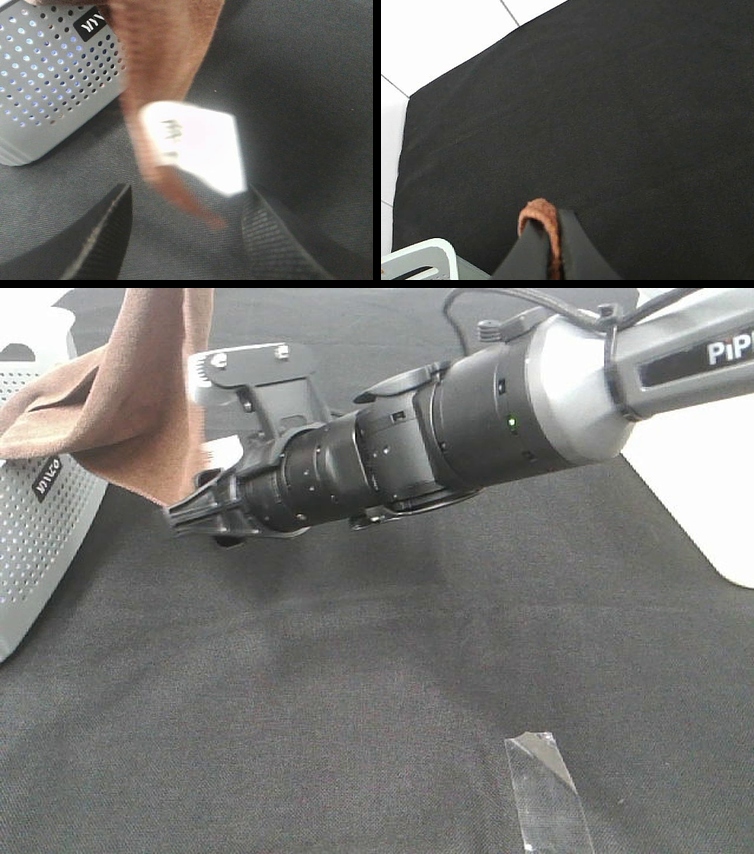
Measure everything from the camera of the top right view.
more distant: the towel near (539, 216) or the spot at pixel (536, 116)	spot at pixel (536, 116)
the spot at pixel (453, 112) distance from lens (centimeters)	94.8
range delta the spot at pixel (503, 138) minus the spot at pixel (619, 179) (centimeters)	19.2
